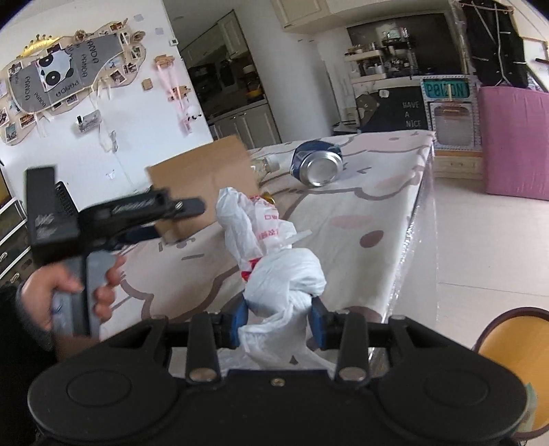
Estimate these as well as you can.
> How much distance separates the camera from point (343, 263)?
Point (343, 263) lies at roughly 0.219 metres from the camera.
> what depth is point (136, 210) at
The camera sees point (136, 210) at a depth of 0.171 metres.
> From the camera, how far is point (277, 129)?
In camera coordinates, point (277, 129) has a depth of 2.434 metres.
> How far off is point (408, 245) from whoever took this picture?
The range from the camera to point (408, 245) is 0.233 metres.
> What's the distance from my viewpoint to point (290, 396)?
From the look of it, point (290, 396) is 0.052 metres from the camera.
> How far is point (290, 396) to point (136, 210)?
The straight-line distance between point (290, 396) and point (136, 210) is 0.172 metres.
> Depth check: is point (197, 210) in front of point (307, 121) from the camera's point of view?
yes
